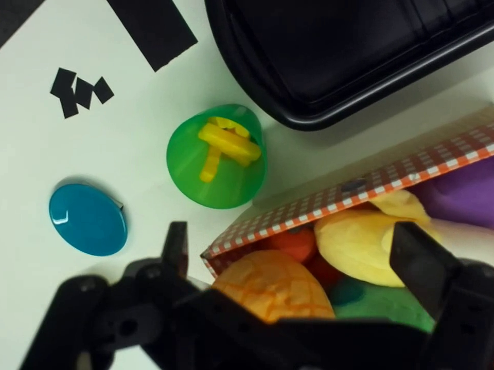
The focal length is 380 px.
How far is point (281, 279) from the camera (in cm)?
25.7
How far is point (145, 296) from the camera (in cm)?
10.7
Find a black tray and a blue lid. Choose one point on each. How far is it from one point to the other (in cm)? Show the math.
Black tray: at (321, 55), depth ≈ 30.3 cm
Blue lid: at (88, 220), depth ≈ 44.2 cm
Offset in the image plane ≈ 27.5 cm
Depth offset = 44.2 - 30.3 = 13.9 cm
Straight-line distance = √(offset in the image plane² + depth offset²) = √(27.5² + 13.9²) = 30.8 cm
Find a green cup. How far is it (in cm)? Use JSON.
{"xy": [232, 189], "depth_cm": 32.2}
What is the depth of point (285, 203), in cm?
32.4
